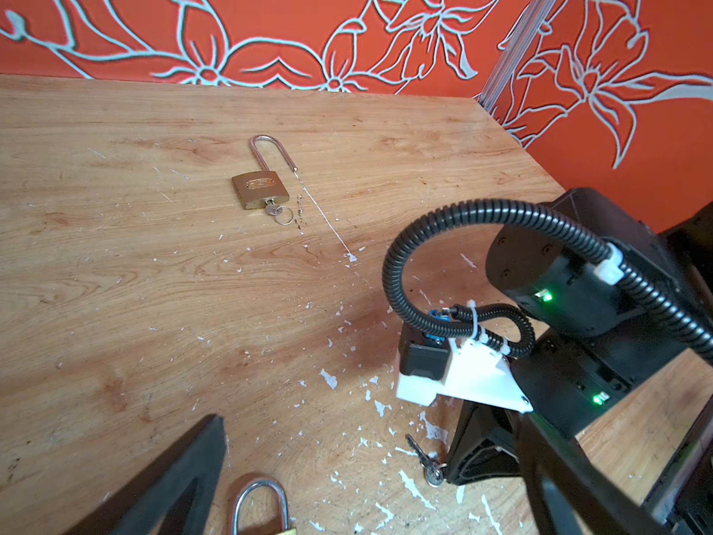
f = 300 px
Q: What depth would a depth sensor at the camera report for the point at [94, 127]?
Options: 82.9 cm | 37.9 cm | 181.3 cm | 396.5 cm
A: 37.9 cm
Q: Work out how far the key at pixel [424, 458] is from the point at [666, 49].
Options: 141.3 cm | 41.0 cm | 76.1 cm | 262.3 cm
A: 76.1 cm
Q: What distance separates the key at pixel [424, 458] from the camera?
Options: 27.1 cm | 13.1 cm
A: 27.1 cm
